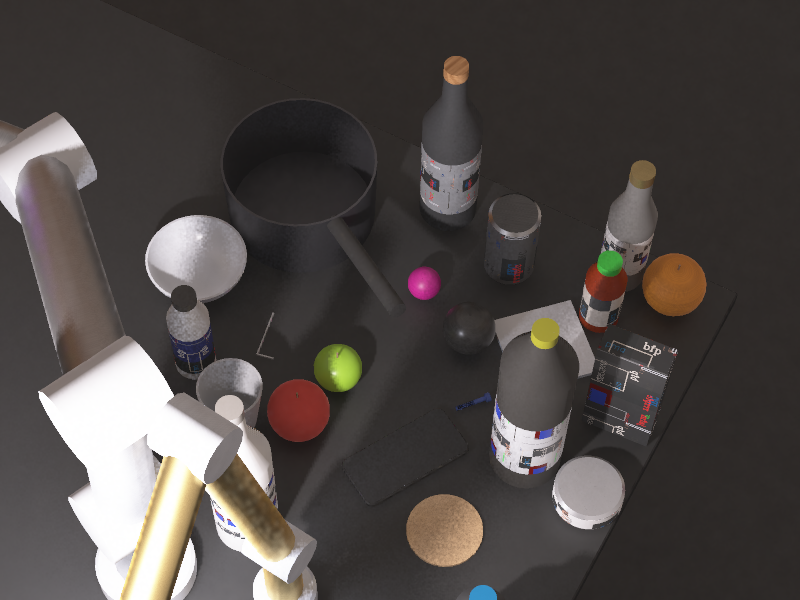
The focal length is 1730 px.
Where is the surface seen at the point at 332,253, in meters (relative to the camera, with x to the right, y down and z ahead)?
(-0.087, -0.060, 2.231)

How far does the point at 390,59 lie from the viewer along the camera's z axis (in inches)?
142.48

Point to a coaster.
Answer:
[444, 530]

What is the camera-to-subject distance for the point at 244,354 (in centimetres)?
219.1

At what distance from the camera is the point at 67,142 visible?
1894mm

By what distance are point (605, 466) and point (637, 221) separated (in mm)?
301

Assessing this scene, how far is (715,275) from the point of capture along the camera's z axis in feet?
11.007

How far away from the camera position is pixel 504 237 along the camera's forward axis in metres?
2.151

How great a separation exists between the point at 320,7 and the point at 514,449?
187.6cm

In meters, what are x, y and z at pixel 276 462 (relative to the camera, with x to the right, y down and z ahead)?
(-0.151, 0.199, 2.115)

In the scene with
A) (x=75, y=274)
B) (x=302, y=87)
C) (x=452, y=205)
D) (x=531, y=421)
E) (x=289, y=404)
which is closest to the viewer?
(x=75, y=274)

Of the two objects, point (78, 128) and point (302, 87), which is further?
point (302, 87)

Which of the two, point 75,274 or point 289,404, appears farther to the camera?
point 289,404

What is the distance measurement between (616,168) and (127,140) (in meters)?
1.384

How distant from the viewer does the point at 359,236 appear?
2248 millimetres

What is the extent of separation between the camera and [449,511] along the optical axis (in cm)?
207.9

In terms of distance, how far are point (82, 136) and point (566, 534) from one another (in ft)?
2.824

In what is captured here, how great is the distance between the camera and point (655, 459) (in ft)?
10.341

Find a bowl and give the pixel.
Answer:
(196, 257)
